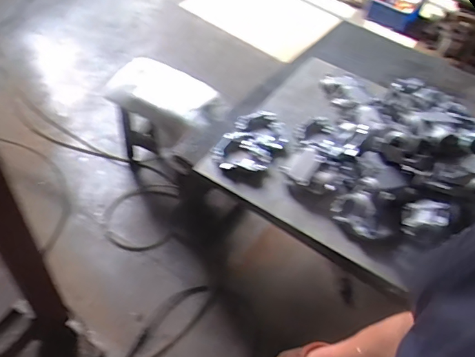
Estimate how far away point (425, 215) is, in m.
1.078
